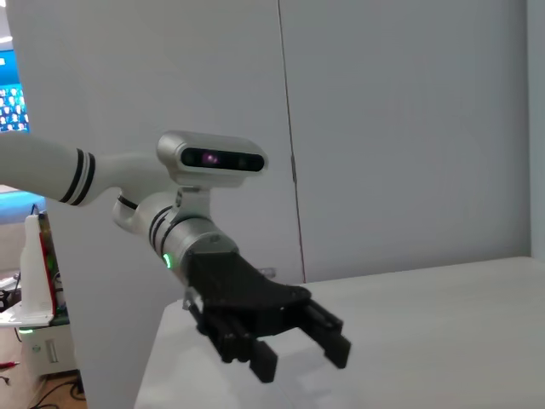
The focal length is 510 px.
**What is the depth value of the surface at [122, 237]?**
79.9cm.

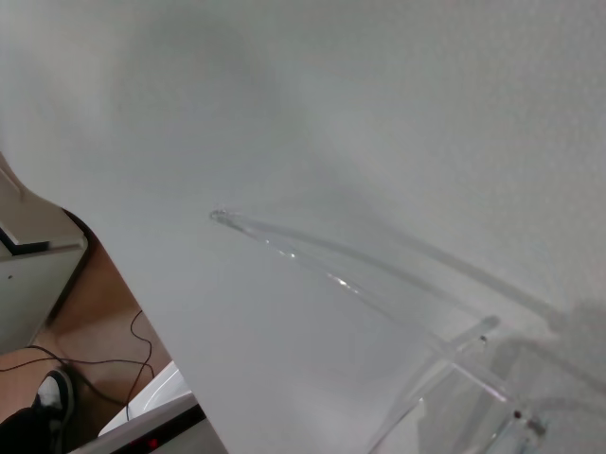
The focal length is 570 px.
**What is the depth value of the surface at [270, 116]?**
23.1cm.

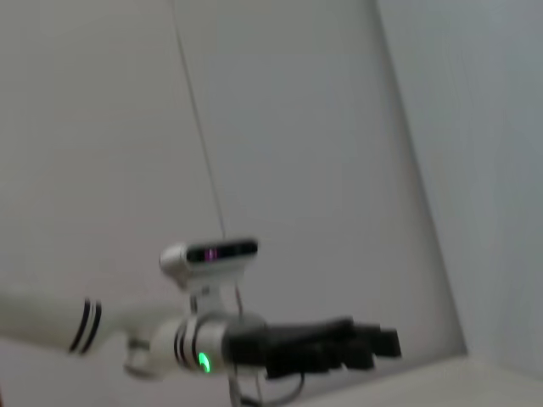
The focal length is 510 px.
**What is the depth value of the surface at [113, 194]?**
82.2cm.

